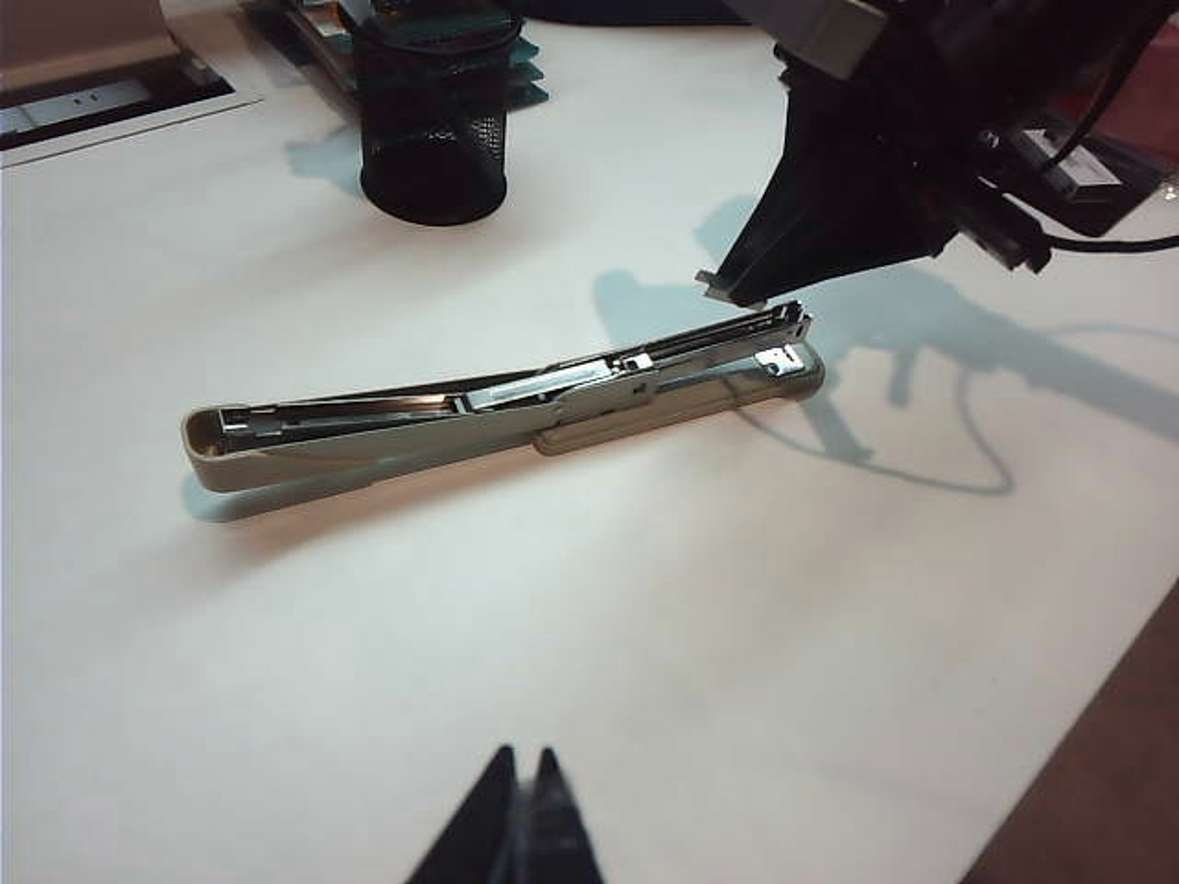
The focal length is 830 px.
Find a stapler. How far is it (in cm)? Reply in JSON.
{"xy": [498, 396], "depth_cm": 35.6}
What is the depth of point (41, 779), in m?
0.264
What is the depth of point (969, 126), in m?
0.315
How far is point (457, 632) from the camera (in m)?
0.316
